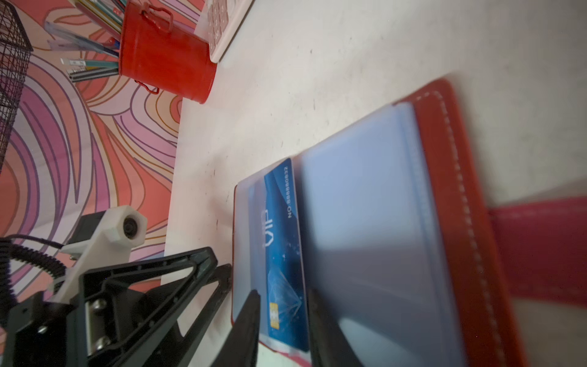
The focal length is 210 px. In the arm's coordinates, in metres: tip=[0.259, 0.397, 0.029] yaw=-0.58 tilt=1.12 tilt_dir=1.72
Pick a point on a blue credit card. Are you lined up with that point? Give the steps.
Blue credit card: at (286, 297)
Going straight down, the gripper lands at: (286, 300)
Error right in the picture: about -0.001 m
Error up in the picture: about 0.002 m
Picture right, in the arm's axes = (cos(yaw), sin(yaw)) = (cos(-0.58), sin(-0.58)) = (0.836, -0.548)
Picture up, in the arm's axes = (-sin(yaw), cos(yaw)) = (0.548, 0.836)
Move = error right * picture right + error up * picture up = -0.001 * (0.836, -0.548) + 0.002 * (0.548, 0.836) = (0.000, 0.002) m
Target = tip + move = (0.259, 0.397) + (0.000, 0.002) = (0.259, 0.399) m
Length of the move = sqrt(0.000^2 + 0.002^2) = 0.002 m
Lined up (within 0.02 m)? 0.002 < 0.02, so yes
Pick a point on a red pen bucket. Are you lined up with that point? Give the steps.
Red pen bucket: at (164, 55)
Going straight down, the gripper lands at: (286, 300)
Error right in the picture: about -0.194 m
Error up in the picture: about 0.252 m
Picture right, in the arm's axes = (cos(yaw), sin(yaw)) = (cos(-0.58), sin(-0.58)) = (0.836, -0.548)
Picture up, in the arm's axes = (-sin(yaw), cos(yaw)) = (0.548, 0.836)
Move = error right * picture right + error up * picture up = -0.194 * (0.836, -0.548) + 0.252 * (0.548, 0.836) = (-0.024, 0.317) m
Target = tip + move = (0.259, 0.397) + (-0.024, 0.317) = (0.235, 0.714) m
Length of the move = sqrt((-0.024)^2 + 0.317^2) = 0.318 m
Lined up (within 0.02 m)? 0.318 >= 0.02, so no
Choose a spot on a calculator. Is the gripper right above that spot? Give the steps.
Calculator: at (227, 12)
Going straight down, the gripper lands at: (286, 300)
Error right in the picture: about -0.111 m
Error up in the picture: about 0.277 m
Picture right, in the arm's axes = (cos(yaw), sin(yaw)) = (cos(-0.58), sin(-0.58)) = (0.836, -0.548)
Picture up, in the arm's axes = (-sin(yaw), cos(yaw)) = (0.548, 0.836)
Move = error right * picture right + error up * picture up = -0.111 * (0.836, -0.548) + 0.277 * (0.548, 0.836) = (0.059, 0.292) m
Target = tip + move = (0.259, 0.397) + (0.059, 0.292) = (0.318, 0.689) m
Length of the move = sqrt(0.059^2 + 0.292^2) = 0.298 m
Lined up (within 0.02 m)? 0.298 >= 0.02, so no
